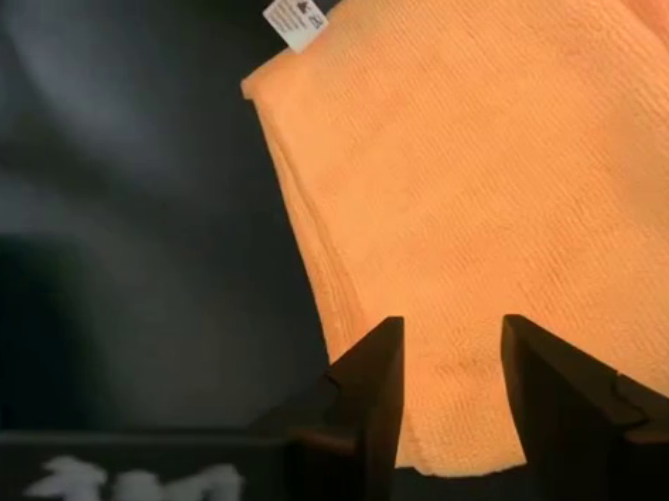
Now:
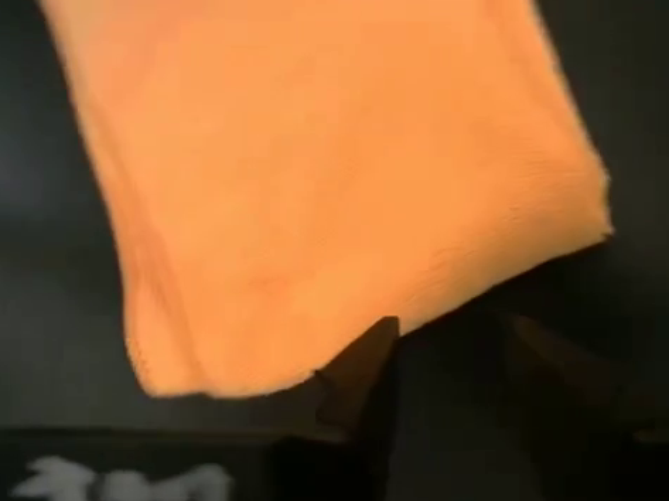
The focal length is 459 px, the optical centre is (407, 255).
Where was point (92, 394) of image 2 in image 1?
[265, 389]
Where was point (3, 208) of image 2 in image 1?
[227, 205]
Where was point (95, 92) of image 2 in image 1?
[335, 124]
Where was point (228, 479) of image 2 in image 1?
on the gripper
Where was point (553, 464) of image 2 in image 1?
on the gripper
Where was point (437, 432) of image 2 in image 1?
out of view
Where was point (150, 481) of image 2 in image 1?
on the gripper
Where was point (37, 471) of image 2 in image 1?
on the gripper
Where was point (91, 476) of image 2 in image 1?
on the gripper
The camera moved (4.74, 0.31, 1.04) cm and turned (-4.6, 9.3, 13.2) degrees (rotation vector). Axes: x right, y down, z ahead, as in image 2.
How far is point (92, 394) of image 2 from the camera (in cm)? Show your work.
Match in image 1: (265, 389)
Lens distortion: small
With the camera's turn undone = (265, 389) rotated by (4.6, -9.3, -13.2) degrees = (216, 395)
Parallax in x = 216 - 92 = 124 px
Pixels from centre = 216 - 407 = -191 px
Depth = (focal length * move right - pixels from centre * move ahead) / parallax = (459 * 4.74 - (-191) * 1.04) / 124 = (2175.66 - (-198.64)) / 124 = 2374.3 / 124 = 19.1 cm
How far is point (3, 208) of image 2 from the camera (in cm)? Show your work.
Match in image 1: (227, 205)
Lens distortion: small
With the camera's turn undone = (227, 205) rotated by (4.6, -9.3, -13.2) degrees = (121, 217)
Parallax in x = 121 - 3 = 118 px
Pixels from centre = 121 - 407 = -286 px
Depth = (focal length * move right - pixels from centre * move ahead) / parallax = (459 * 4.74 - (-286) * 1.04) / 118 = (2175.66 - (-297.44)) / 118 = 2473.1 / 118 = 21.0 cm
